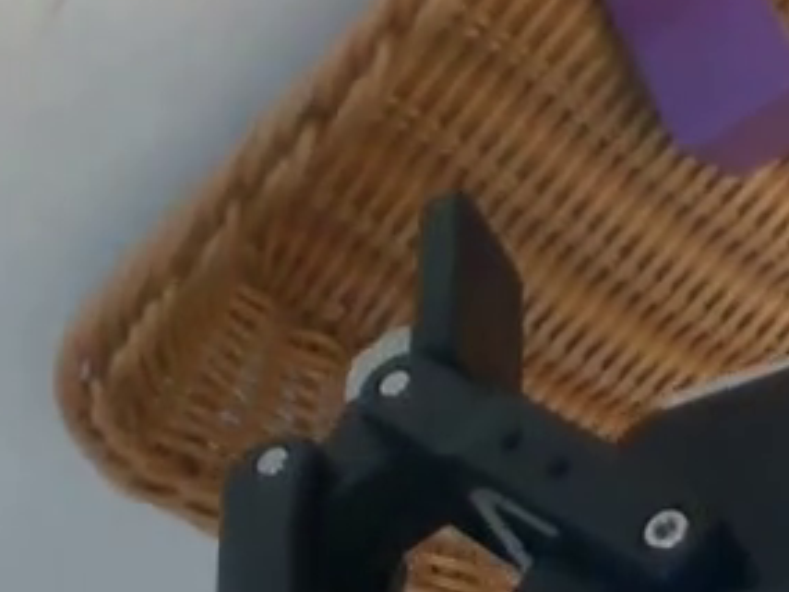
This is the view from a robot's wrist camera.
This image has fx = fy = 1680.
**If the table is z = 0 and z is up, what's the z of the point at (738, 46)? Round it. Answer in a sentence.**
Its height is 3 cm.

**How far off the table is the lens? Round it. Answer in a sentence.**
The camera is at 35 cm.

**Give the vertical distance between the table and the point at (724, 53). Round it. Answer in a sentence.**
It's 3 cm up.

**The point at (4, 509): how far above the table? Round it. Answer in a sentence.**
It's 0 cm up.

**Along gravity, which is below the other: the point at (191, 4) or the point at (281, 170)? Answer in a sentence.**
The point at (191, 4) is lower.

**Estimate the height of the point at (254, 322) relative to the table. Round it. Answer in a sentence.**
It's 2 cm up.

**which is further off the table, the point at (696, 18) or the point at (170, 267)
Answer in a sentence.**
It's the point at (170, 267).

